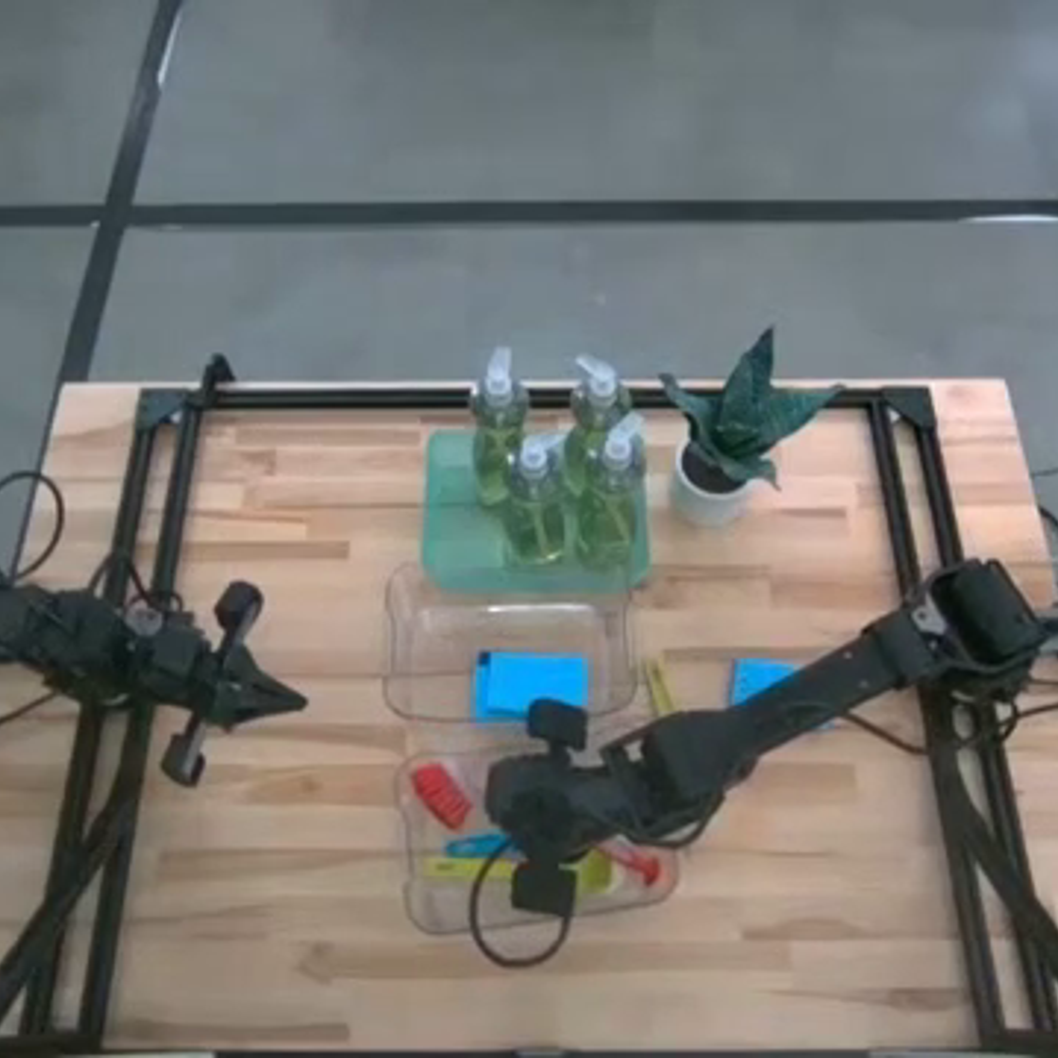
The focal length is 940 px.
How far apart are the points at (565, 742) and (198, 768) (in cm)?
33.6
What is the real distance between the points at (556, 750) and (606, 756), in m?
0.13
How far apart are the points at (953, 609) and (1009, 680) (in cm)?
25.6
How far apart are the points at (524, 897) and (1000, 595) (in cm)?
45.1
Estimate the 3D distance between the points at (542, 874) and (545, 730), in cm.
12.5
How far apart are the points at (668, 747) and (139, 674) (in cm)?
46.8
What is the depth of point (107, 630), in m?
0.78
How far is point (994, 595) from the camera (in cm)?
67.7
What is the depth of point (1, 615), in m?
0.86
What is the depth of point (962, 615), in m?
0.69
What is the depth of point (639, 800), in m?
0.72
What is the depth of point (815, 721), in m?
0.68
